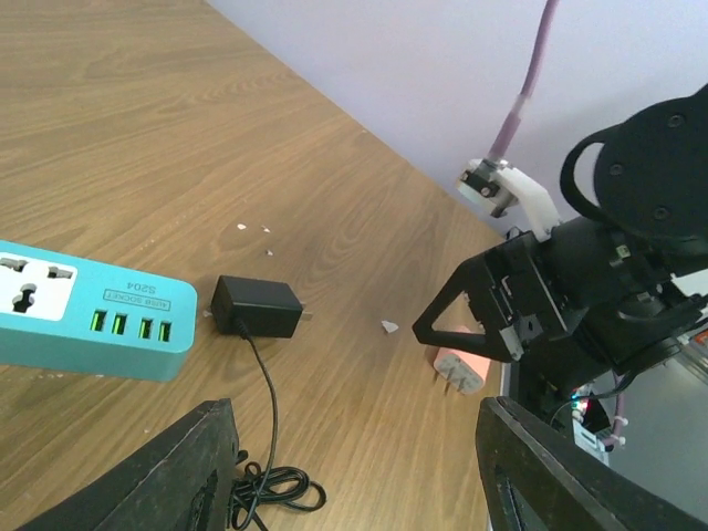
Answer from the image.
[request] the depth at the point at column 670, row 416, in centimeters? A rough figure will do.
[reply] about 55 centimeters
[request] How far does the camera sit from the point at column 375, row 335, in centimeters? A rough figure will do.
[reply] about 36 centimeters
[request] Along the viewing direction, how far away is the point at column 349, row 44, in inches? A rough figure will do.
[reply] about 25 inches
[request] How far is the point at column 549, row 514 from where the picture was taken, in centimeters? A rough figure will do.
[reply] about 7 centimeters
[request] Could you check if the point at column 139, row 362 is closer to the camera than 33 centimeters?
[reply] yes
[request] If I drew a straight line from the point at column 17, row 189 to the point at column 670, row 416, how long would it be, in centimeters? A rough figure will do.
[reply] about 72 centimeters
